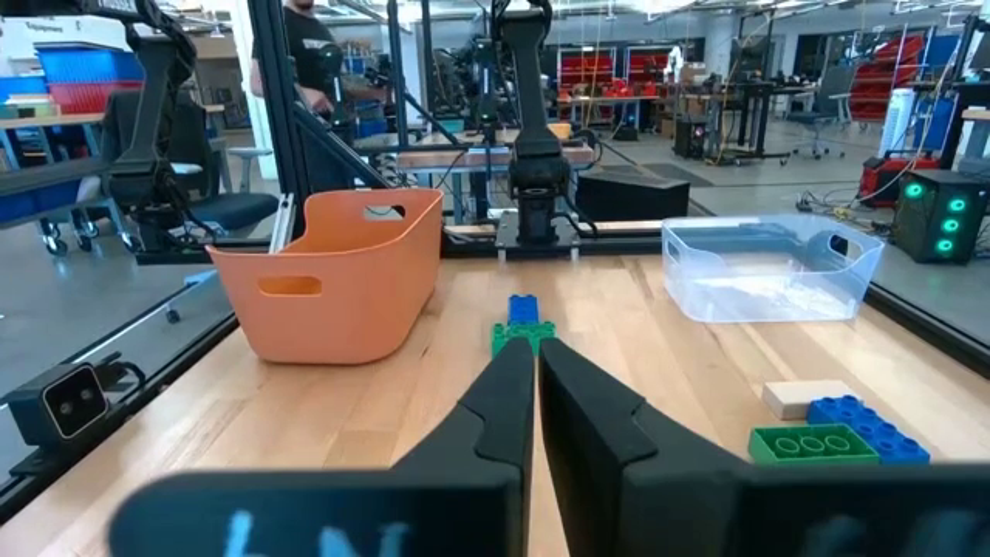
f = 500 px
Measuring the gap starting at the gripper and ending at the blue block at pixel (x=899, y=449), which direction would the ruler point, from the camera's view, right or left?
right
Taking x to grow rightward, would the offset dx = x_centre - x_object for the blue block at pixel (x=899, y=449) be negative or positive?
negative
